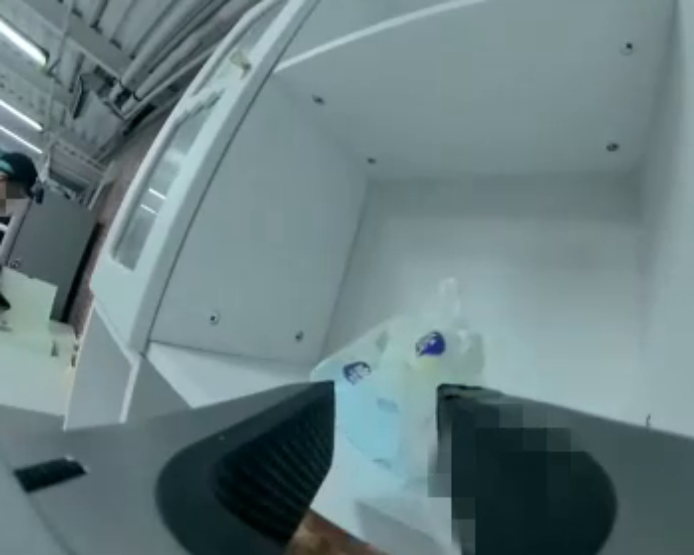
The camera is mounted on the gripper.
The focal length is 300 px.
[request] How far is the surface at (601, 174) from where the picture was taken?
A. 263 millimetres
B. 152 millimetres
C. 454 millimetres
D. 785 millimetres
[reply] A
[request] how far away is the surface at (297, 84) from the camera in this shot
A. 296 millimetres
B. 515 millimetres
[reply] A
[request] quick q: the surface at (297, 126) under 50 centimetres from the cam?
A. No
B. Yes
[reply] B
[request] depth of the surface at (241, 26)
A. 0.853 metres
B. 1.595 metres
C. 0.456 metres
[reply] C
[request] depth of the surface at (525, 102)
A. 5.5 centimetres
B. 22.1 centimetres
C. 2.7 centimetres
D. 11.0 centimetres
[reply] B
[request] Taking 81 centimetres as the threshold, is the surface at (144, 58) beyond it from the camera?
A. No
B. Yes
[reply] B
